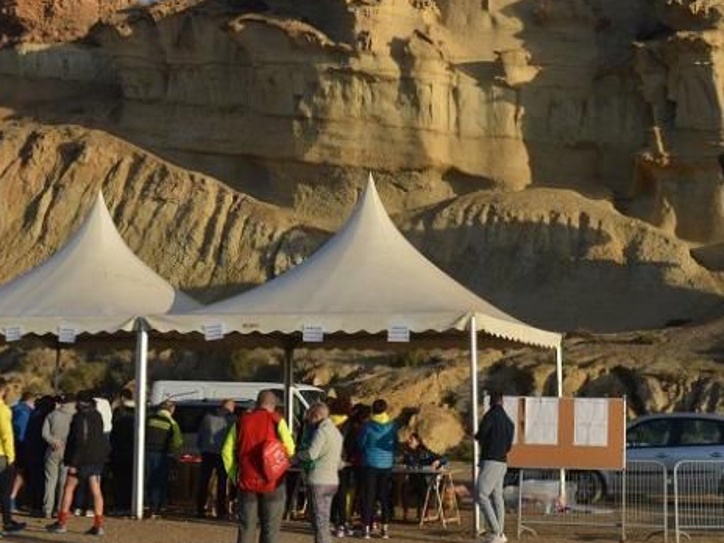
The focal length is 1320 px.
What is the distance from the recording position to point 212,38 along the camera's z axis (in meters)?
64.4

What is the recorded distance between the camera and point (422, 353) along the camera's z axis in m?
41.7

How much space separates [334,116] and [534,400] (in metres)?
47.2

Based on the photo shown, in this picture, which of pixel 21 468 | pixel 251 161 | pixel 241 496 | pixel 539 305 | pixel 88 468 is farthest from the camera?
pixel 251 161

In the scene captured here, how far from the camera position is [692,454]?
18060 millimetres

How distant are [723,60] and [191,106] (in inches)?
999

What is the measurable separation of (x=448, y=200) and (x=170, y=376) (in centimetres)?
1839

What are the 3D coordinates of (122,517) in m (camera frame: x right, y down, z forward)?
(-2.96, 3.05, 16.61)

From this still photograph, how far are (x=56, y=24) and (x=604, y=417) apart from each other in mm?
60044

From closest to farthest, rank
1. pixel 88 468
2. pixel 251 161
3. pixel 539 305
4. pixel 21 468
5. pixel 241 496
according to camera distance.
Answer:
pixel 241 496
pixel 88 468
pixel 21 468
pixel 539 305
pixel 251 161

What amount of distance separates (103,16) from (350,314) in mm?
58300

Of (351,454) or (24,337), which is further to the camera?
(24,337)

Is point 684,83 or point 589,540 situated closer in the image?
point 589,540

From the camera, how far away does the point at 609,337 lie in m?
39.2

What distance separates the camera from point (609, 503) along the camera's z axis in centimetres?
1802

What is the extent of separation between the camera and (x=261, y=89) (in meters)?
62.9

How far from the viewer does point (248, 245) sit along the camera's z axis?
5650 cm

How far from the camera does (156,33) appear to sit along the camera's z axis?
215 ft

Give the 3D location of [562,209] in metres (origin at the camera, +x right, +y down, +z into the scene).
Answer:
(8.42, -2.59, 55.04)

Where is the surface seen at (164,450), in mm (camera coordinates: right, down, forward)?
(-2528, 2295, 17170)

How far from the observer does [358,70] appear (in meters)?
60.9

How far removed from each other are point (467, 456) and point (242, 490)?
18.6 meters

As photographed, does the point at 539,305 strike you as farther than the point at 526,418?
Yes
